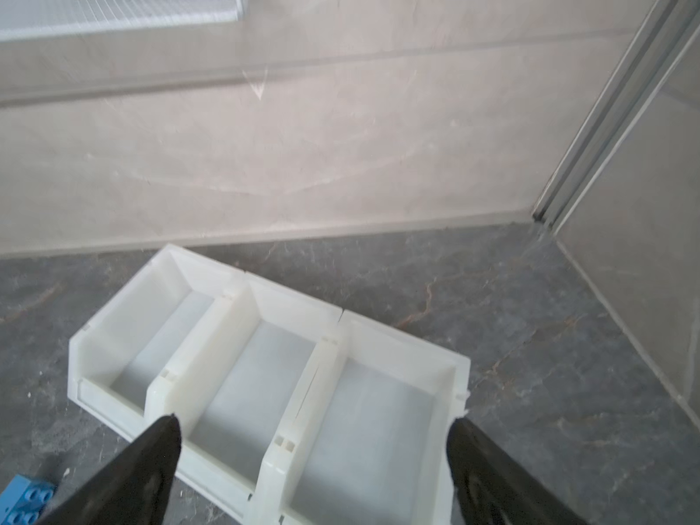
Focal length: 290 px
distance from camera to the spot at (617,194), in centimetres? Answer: 45 cm
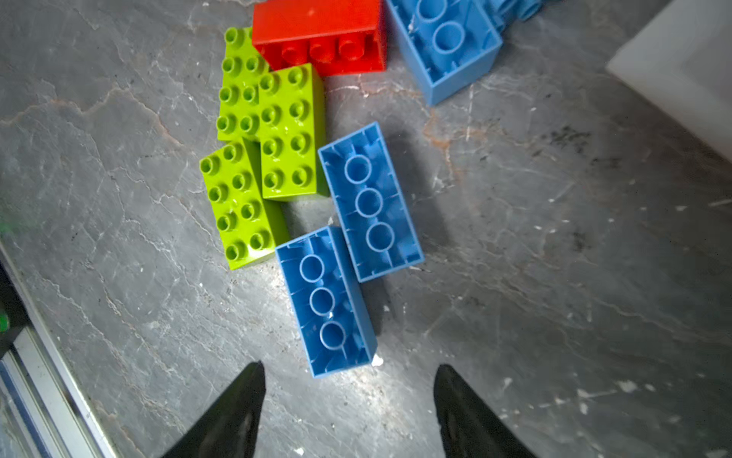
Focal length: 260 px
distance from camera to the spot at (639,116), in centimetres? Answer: 11 cm
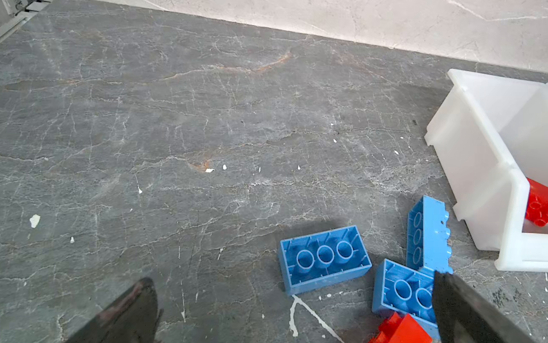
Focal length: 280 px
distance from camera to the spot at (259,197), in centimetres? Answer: 26 cm
